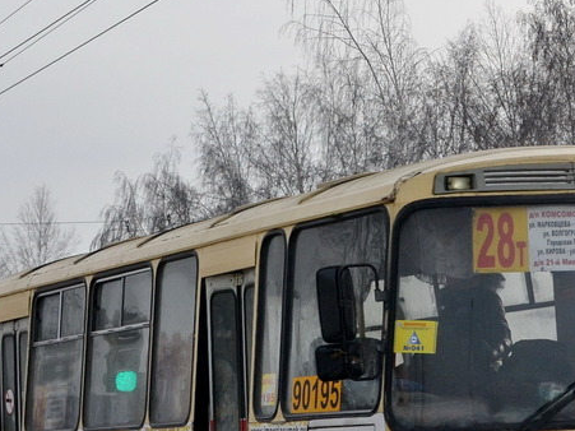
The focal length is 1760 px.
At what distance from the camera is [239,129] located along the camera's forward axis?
5225 cm

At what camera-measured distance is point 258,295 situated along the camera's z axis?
9.52m

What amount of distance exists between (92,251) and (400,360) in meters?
5.31

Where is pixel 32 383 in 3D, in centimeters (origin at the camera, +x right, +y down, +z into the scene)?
(-186, 123, 1308)

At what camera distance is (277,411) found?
360 inches

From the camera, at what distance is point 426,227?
8.12m

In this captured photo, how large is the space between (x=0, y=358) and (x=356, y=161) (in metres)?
33.0

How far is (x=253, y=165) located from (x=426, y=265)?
42.7 meters

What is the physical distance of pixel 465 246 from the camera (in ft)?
26.6

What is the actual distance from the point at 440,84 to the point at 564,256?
3790cm

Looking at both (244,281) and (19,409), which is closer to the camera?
(244,281)

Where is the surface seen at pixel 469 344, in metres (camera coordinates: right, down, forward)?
(0.82, 0.58, 7.91)

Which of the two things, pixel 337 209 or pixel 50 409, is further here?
pixel 50 409

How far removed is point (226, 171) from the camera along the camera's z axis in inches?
2037

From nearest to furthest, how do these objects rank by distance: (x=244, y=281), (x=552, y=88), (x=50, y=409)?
(x=244, y=281) < (x=50, y=409) < (x=552, y=88)

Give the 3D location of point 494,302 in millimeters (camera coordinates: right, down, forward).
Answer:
(939, 397, 7975)

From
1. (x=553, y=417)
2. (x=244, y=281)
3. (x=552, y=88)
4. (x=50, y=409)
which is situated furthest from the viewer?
(x=552, y=88)

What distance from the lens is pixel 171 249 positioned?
10851 millimetres

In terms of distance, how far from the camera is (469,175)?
8.20m

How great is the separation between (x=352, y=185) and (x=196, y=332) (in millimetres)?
1668

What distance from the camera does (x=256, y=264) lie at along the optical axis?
957 cm

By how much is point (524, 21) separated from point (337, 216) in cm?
3506

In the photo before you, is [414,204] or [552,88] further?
[552,88]
